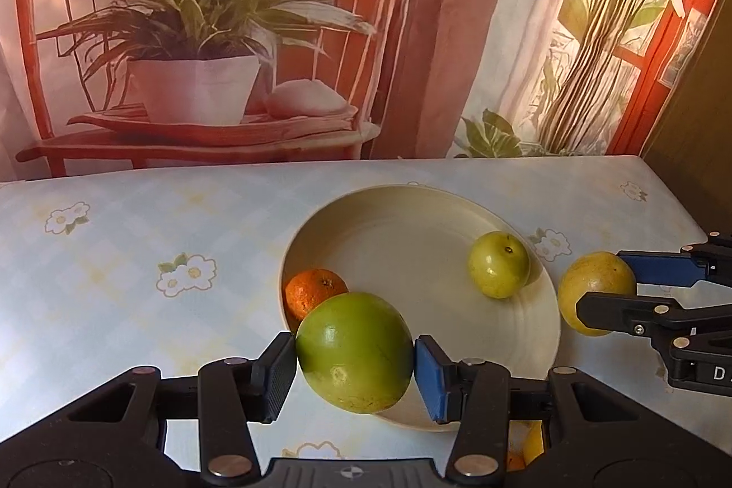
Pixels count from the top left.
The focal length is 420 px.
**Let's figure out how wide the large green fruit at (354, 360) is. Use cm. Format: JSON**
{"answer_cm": 4.0}

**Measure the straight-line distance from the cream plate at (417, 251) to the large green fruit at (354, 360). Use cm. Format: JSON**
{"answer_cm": 19.1}

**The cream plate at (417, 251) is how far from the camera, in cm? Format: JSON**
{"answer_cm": 31.6}

